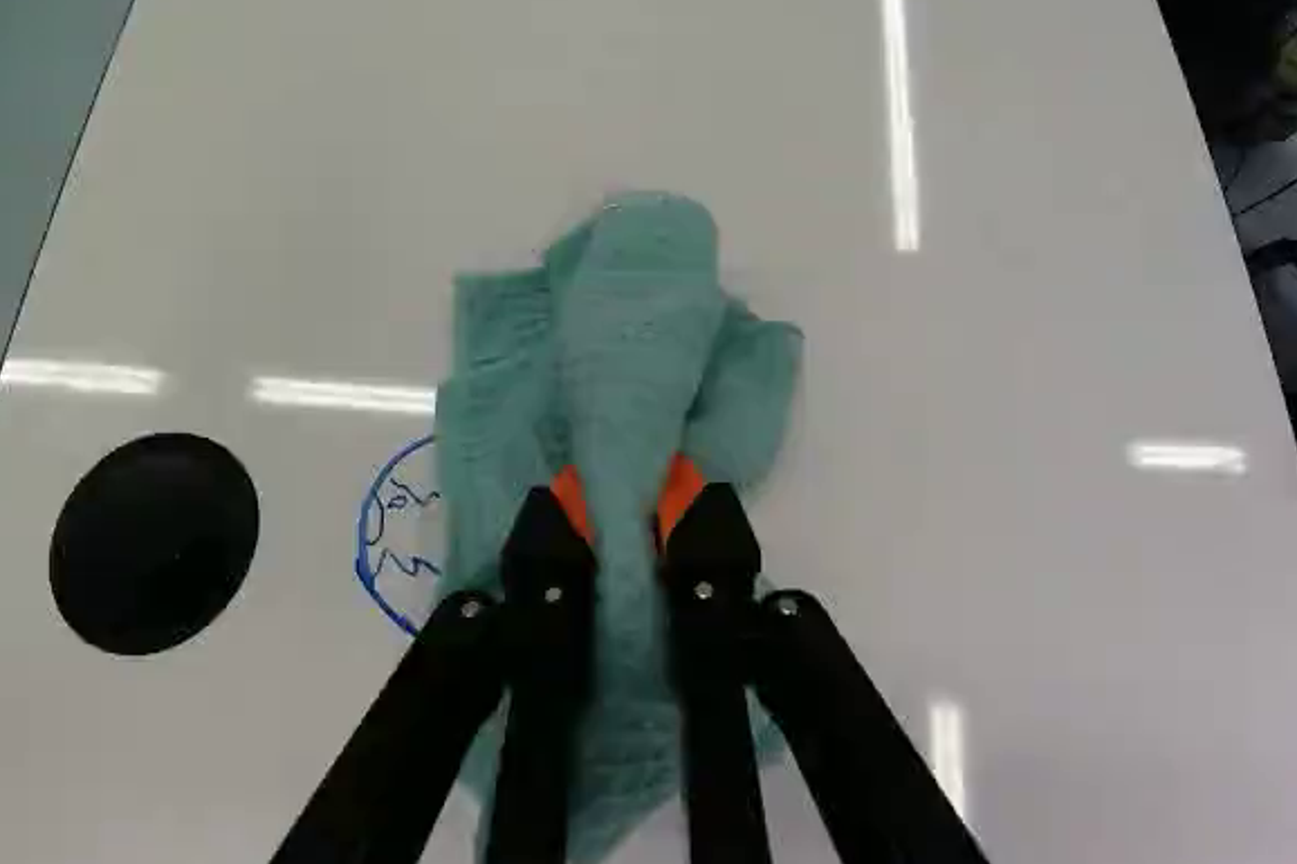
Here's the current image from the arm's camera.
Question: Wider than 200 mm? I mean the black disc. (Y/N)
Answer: N.

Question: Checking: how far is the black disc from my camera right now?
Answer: Roughly 217 mm.

